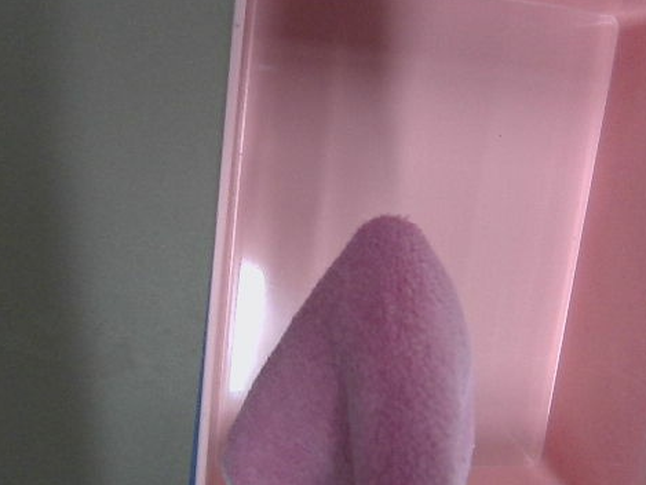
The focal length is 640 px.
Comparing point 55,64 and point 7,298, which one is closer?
point 55,64

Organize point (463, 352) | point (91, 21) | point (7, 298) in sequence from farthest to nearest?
point (7, 298) → point (91, 21) → point (463, 352)

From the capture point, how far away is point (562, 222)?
15.79 inches

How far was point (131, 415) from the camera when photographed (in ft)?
1.281

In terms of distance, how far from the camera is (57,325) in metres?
0.371

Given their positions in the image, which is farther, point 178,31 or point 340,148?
point 340,148

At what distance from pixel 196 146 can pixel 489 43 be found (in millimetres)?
180

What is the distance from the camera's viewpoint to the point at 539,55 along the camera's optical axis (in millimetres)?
372

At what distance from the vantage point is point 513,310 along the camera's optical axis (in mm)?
411

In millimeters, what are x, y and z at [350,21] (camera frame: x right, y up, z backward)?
(15, 124, -350)

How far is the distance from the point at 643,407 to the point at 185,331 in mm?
265

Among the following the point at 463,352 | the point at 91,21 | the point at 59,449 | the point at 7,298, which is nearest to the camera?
the point at 463,352

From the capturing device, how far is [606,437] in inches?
14.99

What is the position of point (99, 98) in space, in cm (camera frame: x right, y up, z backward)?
(-12.0, 7.7, -34.3)

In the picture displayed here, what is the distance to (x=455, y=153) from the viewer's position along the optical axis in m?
0.379

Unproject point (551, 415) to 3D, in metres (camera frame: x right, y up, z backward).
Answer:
(0.155, -0.117, -0.431)

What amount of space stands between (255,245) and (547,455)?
0.247 metres

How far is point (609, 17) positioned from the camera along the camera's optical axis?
1.222ft

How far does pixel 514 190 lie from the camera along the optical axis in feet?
1.281

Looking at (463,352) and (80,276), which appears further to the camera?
(80,276)

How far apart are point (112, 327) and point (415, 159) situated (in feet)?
0.662

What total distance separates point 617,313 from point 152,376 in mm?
279

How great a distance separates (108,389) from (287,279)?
0.123 meters
